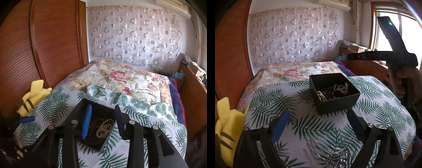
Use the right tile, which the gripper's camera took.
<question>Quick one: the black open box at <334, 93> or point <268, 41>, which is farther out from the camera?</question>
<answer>I'd go with point <268, 41>.</answer>
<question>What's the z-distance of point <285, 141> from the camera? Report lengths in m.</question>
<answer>Close to 0.141 meters.</answer>
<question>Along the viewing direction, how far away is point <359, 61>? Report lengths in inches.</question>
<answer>Roughly 59.7 inches from the viewpoint.</answer>
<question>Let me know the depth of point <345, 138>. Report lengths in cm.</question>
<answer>I'd say 15.8 centimeters.</answer>
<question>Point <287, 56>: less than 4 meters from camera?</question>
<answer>yes</answer>
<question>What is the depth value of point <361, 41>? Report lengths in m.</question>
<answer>I'd say 1.666 meters.</answer>
